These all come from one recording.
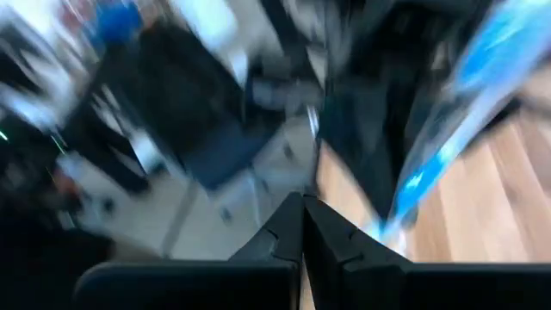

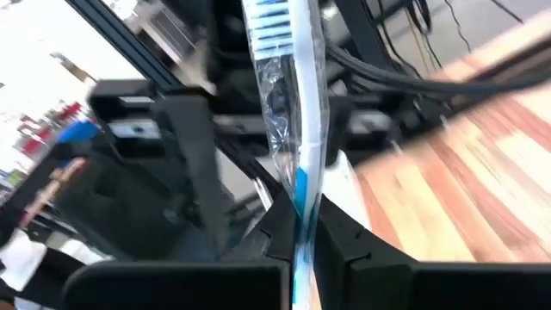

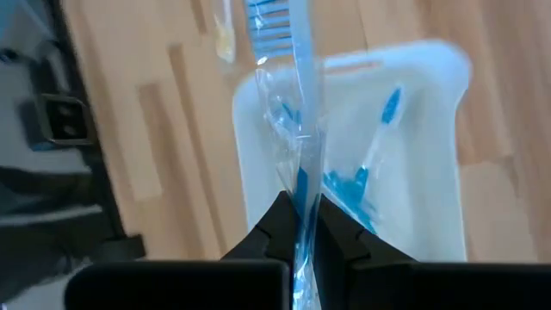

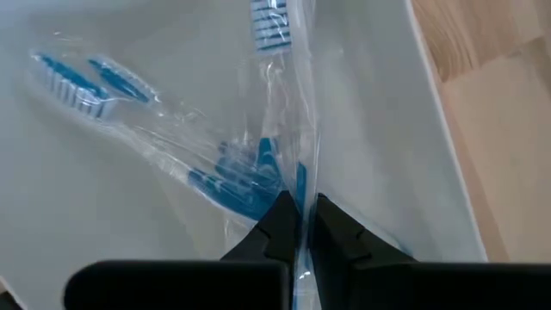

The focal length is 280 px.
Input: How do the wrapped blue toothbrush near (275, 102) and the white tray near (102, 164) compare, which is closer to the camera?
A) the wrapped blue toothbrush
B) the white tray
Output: A
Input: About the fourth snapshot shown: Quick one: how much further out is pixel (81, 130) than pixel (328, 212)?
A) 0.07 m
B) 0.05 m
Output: A
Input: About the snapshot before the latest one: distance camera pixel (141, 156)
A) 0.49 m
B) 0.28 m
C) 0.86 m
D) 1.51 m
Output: B
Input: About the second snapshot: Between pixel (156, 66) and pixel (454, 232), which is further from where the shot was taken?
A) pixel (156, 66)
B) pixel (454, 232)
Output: A
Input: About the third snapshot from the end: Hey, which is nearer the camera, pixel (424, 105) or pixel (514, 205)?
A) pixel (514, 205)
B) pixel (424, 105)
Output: A
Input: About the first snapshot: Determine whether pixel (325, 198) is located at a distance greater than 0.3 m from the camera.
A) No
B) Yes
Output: B
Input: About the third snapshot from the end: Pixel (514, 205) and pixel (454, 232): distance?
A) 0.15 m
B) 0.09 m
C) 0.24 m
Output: B
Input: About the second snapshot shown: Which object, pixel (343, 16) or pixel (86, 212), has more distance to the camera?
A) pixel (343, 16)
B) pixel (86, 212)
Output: B
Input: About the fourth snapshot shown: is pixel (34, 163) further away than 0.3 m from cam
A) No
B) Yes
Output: A
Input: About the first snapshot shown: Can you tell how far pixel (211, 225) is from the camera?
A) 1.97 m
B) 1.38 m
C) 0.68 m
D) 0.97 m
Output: A
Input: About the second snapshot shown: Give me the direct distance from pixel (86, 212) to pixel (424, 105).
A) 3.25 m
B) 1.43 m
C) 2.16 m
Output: B
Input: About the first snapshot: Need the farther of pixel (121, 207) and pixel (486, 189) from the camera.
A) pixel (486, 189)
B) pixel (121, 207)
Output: B
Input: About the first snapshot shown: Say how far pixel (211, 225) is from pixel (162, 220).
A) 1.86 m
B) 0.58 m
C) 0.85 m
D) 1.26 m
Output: B
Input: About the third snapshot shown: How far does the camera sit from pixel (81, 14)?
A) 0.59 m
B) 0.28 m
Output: B
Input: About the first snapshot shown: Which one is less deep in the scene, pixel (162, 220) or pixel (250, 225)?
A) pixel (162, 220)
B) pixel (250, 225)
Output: B
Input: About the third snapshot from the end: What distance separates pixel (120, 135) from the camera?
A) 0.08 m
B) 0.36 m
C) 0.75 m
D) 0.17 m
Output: D
